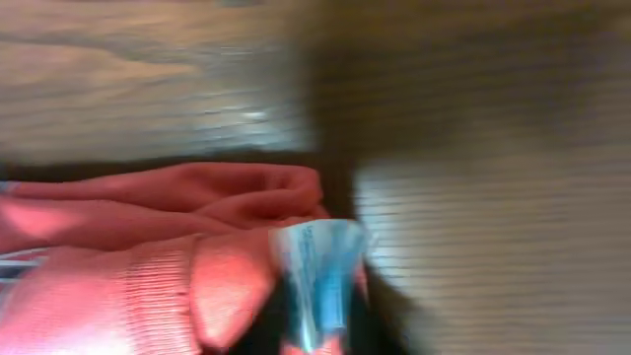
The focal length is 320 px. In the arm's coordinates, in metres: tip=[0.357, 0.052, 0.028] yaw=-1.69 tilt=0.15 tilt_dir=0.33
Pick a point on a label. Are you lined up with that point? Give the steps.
Label: at (320, 266)
Going straight down, the gripper lands at: (311, 293)
Offset right in the picture ≈ 0.002 m
Offset up in the picture ≈ 0.013 m
Picture right, in the arm's axes = (cos(yaw), sin(yaw)) = (cos(-1.69), sin(-1.69)) = (-0.119, -0.993)
Picture up, in the arm's axes = (-sin(yaw), cos(yaw)) = (0.993, -0.119)
Move = offset right × picture right + offset up × picture up = 0.002 × (-0.119, -0.993) + 0.013 × (0.993, -0.119) = (0.013, -0.004) m
Goal = tip + move = (0.357, 0.052) + (0.013, -0.004) = (0.370, 0.048) m
Length of the move = √(0.013² + (-0.004)²) = 0.014 m
Lined up (within 0.02 m)? 0.014 < 0.02, so yes
